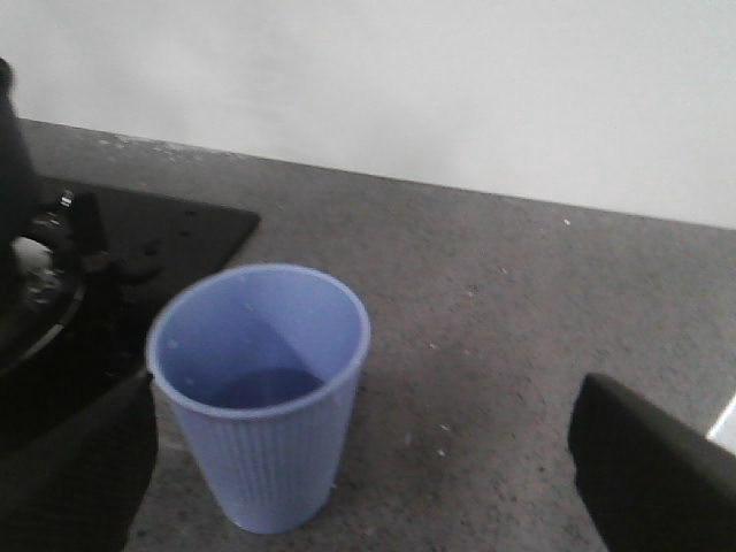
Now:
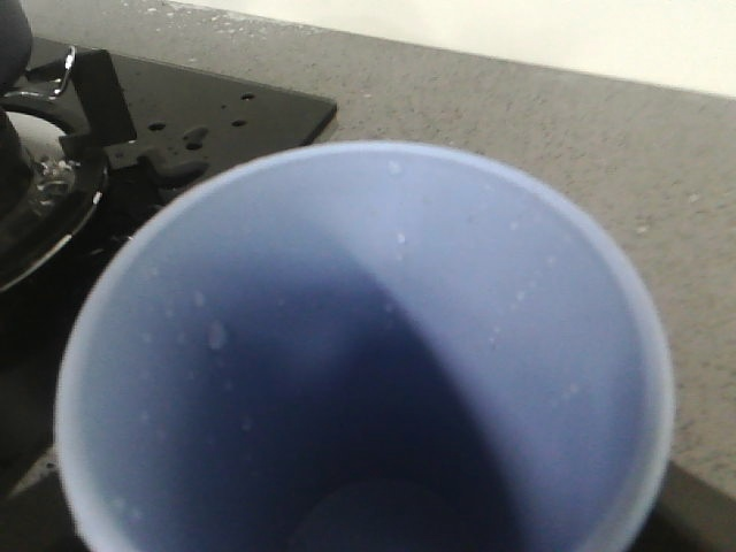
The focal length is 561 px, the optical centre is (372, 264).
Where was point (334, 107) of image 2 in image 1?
[257, 217]
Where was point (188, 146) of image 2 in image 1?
[146, 253]
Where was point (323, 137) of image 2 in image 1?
[250, 240]
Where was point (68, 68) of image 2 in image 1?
[64, 207]
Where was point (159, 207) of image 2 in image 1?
[129, 300]
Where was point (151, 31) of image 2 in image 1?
[105, 161]
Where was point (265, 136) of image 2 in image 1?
[206, 242]
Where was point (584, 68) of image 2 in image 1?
[440, 181]
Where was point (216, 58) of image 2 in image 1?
[162, 181]
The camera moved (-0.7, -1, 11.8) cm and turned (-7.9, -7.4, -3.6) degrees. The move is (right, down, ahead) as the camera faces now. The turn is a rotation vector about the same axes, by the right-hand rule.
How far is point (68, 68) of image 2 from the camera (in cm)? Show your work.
Same point in image 1: (64, 207)
Lens distortion: small
With the camera's turn undone = (64, 207) rotated by (7.9, 7.4, 3.6) degrees = (153, 116)
Shift in x = 153 - 68 = 85 px
Pixels from centre = 153 - 372 = -219 px
Depth = (focal length × move right - pixels from centre × move ahead) / shift = (561 × (-0.7) - (-219) × 11.8) / 85 = (-392.7 - (-2584.2)) / 85 = 2191.5 / 85 = 25.8 cm
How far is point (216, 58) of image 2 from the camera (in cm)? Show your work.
Same point in image 1: (162, 181)
Lens distortion: small
With the camera's turn undone = (162, 181) rotated by (7.9, 7.4, 3.6) degrees = (244, 94)
Shift in y = 94 - 58 = 36 px
Pixels from centre = 94 - 264 = -170 px
Depth = (focal length × move down - pixels from centre × move ahead) / shift = (561 × (-1) - (-170) × 11.8) / 36 = (-561 - (-2006)) / 36 = 1445 / 36 = 40.1 cm
